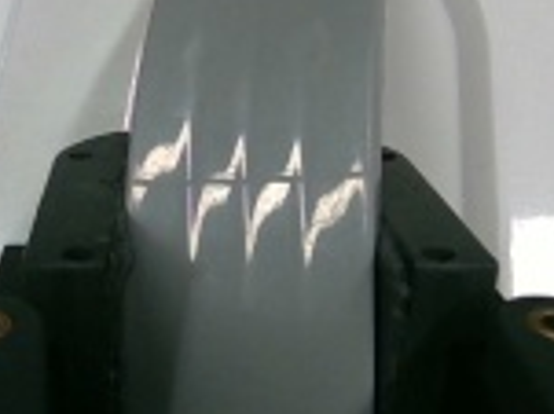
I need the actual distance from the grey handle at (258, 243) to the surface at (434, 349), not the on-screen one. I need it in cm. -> Approx. 2.2 centimeters.
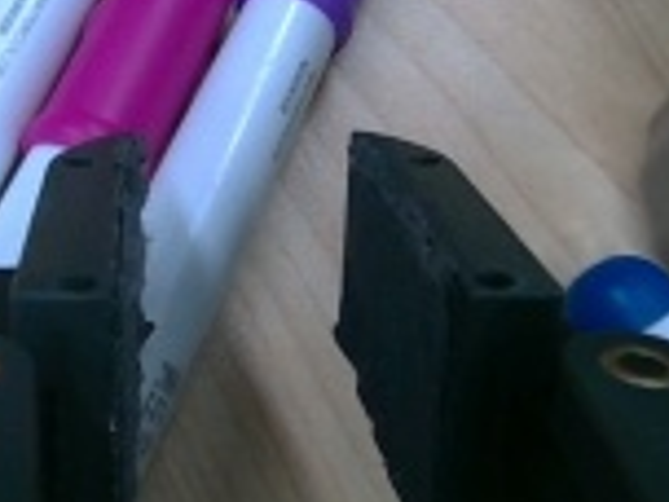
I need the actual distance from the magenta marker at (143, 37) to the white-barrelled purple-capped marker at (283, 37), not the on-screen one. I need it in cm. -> Approx. 1.9 centimeters.
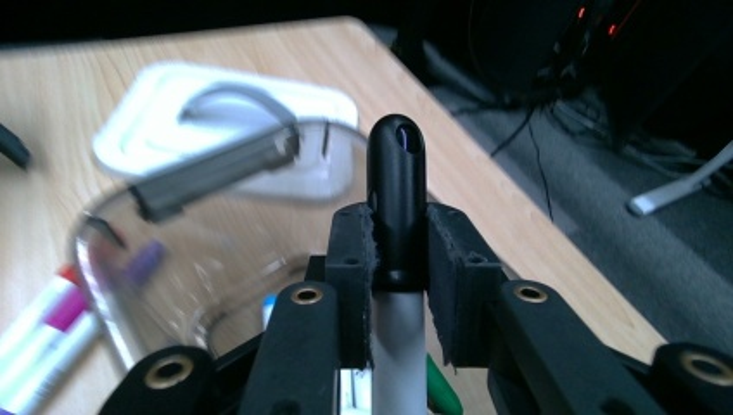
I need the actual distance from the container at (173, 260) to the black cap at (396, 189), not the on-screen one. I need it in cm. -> Approx. 18.0 centimeters.
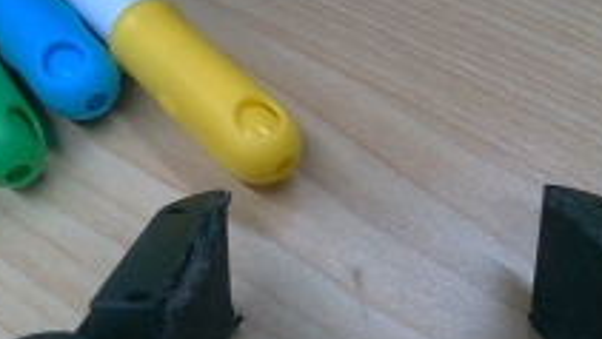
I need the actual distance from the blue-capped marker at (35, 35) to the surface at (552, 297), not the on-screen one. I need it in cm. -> Approx. 10.8 centimeters.
